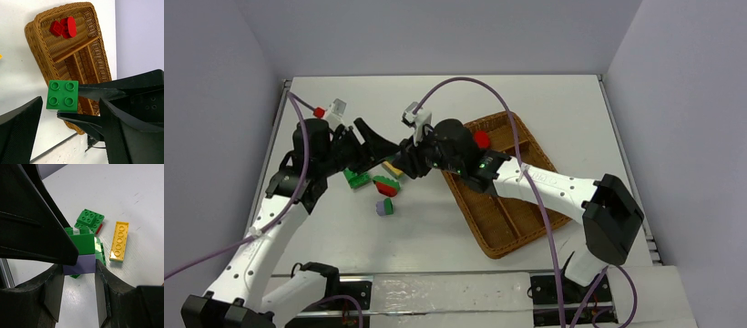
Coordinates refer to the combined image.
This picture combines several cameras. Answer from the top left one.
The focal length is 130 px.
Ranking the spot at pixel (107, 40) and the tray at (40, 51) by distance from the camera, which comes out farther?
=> the spot at pixel (107, 40)
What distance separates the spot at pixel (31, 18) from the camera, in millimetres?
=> around 356 millimetres
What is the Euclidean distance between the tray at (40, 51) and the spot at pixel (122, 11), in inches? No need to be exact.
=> around 26 inches
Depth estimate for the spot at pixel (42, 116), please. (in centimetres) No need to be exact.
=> around 40 centimetres
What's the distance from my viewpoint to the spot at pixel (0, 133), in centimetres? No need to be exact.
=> around 6 centimetres
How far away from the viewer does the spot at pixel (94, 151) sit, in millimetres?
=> around 651 millimetres
